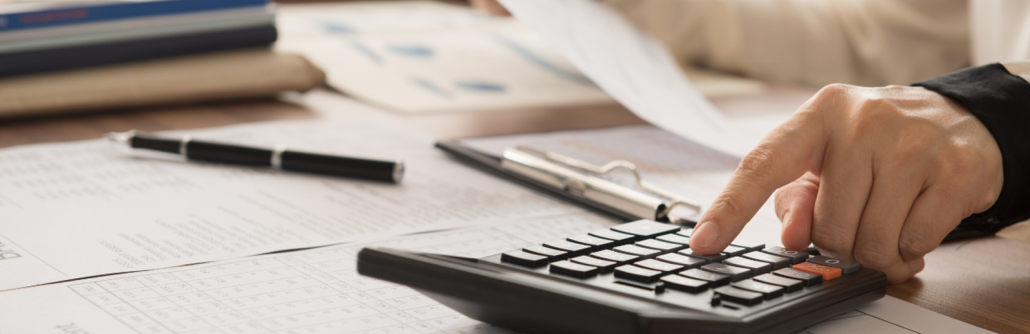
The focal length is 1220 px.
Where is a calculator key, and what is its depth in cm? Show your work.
Location: (646, 229)
Edges: (612, 229), (679, 229)
Apparent span = 679 - 612 = 67 px
Actual span ≈ 2.3 cm
Distance = focal length * actual span / apparent span = 1220 * 2.3 / 67 = 41.9 cm
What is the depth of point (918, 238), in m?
0.416
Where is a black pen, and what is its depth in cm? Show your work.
Location: (266, 157)
Edges: (107, 136), (402, 173)
Apparent span = sqrt((402 - 107)^2 + (173 - 136)^2) = 297 px
Actual span ≈ 13.2 cm
Distance = focal length * actual span / apparent span = 1220 * 13.2 / 297 = 54.2 cm
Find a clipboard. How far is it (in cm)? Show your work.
Location: (582, 182)
Edges: (436, 143), (701, 214)
Apparent span = sqrt((701 - 436)^2 + (214 - 143)^2) = 274 px
Actual span ≈ 11.5 cm
Distance = focal length * actual span / apparent span = 1220 * 11.5 / 274 = 51.2 cm
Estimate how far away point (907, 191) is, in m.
0.416
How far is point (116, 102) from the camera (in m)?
0.646
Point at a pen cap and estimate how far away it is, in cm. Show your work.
Location: (343, 166)
Edges: (281, 159), (403, 172)
Apparent span = sqrt((403 - 281)^2 + (172 - 159)^2) = 123 px
Actual span ≈ 5.4 cm
Distance = focal length * actual span / apparent span = 1220 * 5.4 / 123 = 53.6 cm
